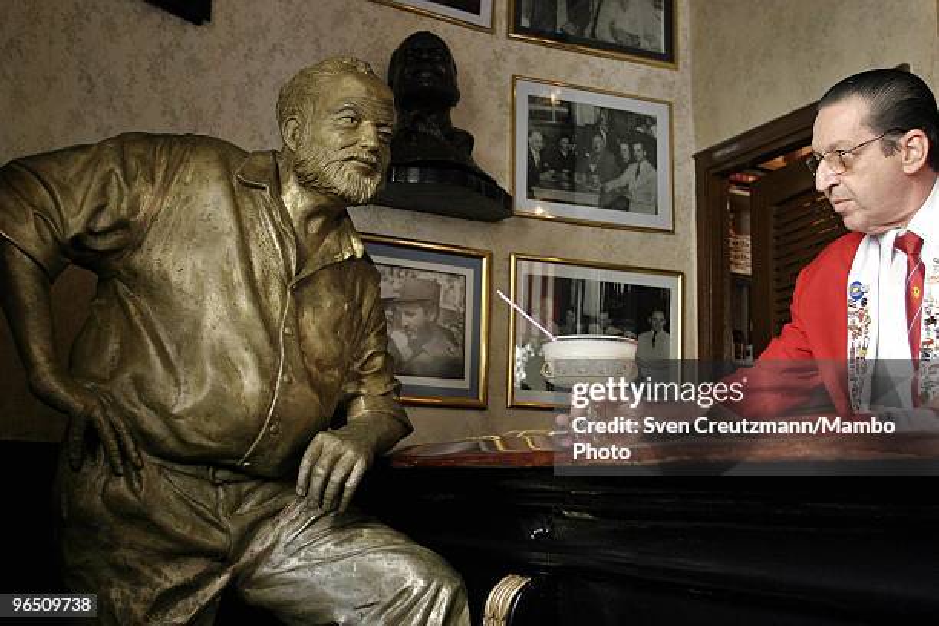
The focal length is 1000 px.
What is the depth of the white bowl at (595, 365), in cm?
190.2
